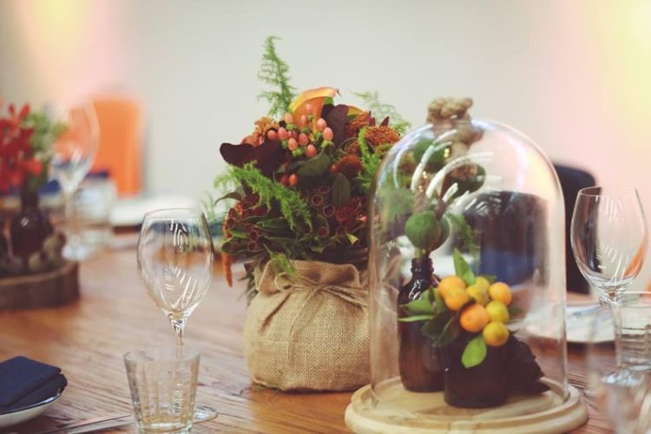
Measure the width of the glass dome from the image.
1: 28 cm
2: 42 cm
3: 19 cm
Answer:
3: 19 cm
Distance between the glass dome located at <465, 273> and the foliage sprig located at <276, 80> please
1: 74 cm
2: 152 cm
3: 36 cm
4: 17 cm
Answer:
3: 36 cm
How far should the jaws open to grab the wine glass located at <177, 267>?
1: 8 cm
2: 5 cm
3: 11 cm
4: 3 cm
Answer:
1: 8 cm
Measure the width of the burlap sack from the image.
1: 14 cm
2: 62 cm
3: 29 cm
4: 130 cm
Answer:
1: 14 cm
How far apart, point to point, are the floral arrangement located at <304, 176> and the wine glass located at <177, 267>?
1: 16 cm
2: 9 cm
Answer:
1: 16 cm
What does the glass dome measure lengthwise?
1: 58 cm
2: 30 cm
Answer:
2: 30 cm
